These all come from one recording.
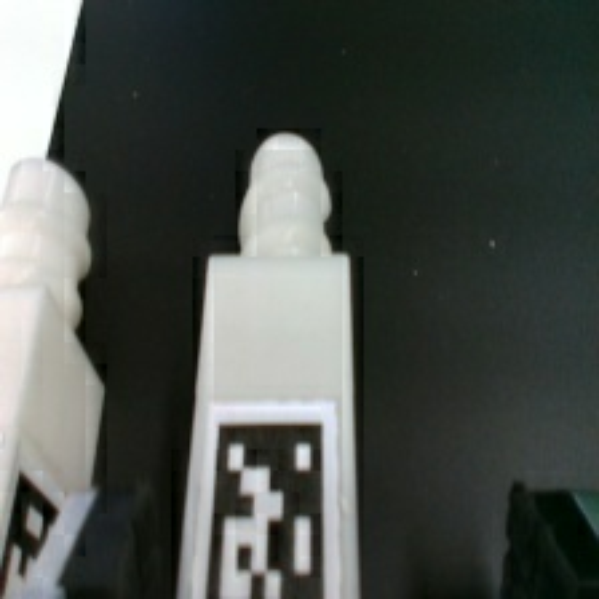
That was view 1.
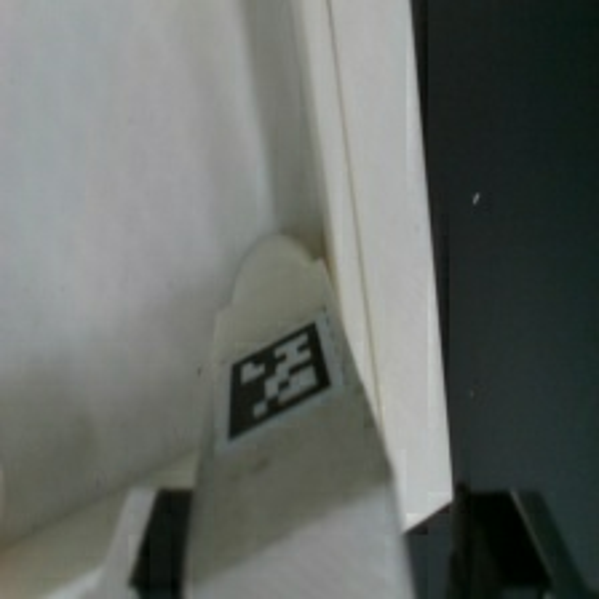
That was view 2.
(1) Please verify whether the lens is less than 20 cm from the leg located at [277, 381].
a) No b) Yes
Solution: b
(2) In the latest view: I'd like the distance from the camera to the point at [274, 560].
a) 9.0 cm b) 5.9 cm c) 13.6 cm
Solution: b
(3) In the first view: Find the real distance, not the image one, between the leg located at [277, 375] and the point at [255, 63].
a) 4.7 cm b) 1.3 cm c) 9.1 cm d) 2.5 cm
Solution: c
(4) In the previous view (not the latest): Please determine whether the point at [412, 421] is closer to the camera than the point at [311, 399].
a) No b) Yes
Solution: a
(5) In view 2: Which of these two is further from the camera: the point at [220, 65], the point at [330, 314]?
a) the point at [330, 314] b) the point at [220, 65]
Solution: b
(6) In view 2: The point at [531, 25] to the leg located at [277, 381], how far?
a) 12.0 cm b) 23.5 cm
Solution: a
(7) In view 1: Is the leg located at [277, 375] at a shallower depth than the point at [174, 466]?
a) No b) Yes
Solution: b
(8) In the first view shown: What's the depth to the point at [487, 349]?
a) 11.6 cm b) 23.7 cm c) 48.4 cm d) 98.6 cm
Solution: a
